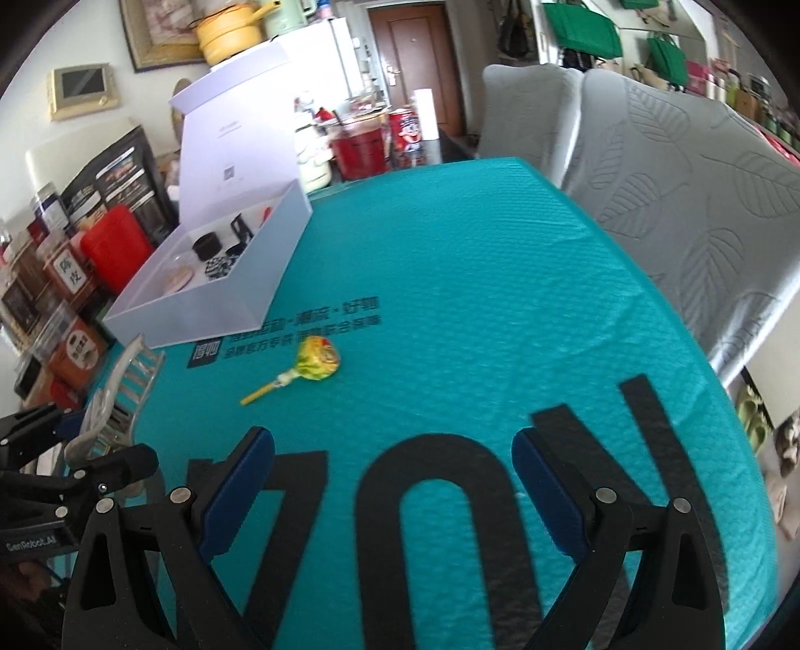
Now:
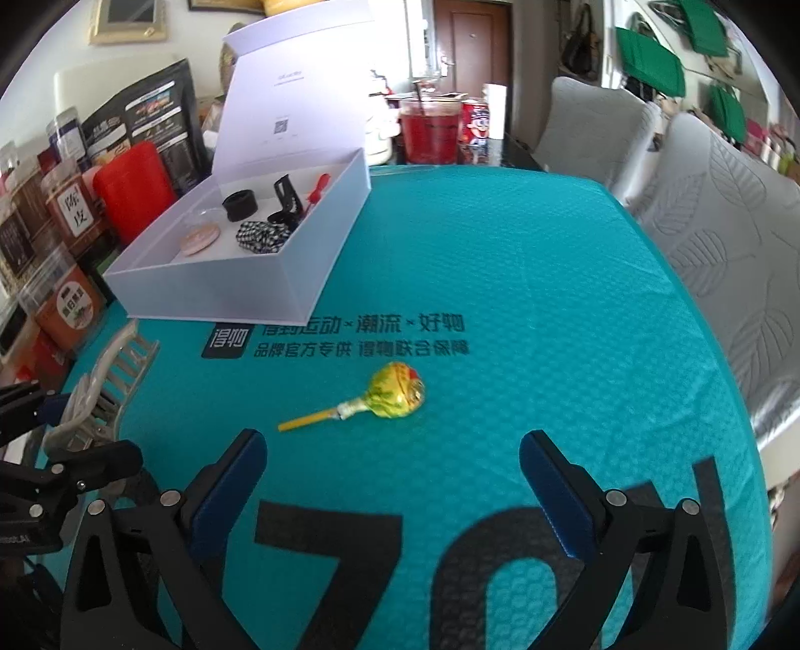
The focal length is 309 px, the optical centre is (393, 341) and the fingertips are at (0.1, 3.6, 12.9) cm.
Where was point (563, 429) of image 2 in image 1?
[462, 368]
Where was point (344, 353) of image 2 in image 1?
[287, 342]
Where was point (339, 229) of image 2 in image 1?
[283, 250]
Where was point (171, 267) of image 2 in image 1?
[154, 303]
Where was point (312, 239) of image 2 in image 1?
[257, 262]
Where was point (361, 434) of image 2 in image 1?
[297, 395]
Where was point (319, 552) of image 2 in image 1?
[268, 487]
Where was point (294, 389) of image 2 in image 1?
[252, 374]
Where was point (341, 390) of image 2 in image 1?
[283, 368]
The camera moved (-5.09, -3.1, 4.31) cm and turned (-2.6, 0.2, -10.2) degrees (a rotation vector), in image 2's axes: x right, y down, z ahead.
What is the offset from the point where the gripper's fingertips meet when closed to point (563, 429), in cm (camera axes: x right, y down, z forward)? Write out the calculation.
In image 1: (462, 368)
Lens distortion: too large to triangulate
Estimated depth ≈ 13.9 cm
Right of the camera ≈ 8.9 cm
Down from the camera ≈ 4.6 cm
From the fingertips = (right, down, depth) − fingertips = (8.9, 4.6, 13.9) − (0.1, 3.6, 12.9) = (8.8, 1.0, 1.0) cm
Would the fingertips close on that exact spot? no
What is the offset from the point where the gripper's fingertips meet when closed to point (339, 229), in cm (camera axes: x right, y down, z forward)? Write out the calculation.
In image 1: (283, 250)
Lens distortion: too large to triangulate
Estimated depth ≈ 24.4 cm
Right of the camera ≈ -4.5 cm
Down from the camera ≈ -9.4 cm
From the fingertips = (right, down, depth) − fingertips = (-4.5, -9.4, 24.4) − (0.1, 3.6, 12.9) = (-4.6, -13.0, 11.5) cm
Would the fingertips close on that exact spot? no
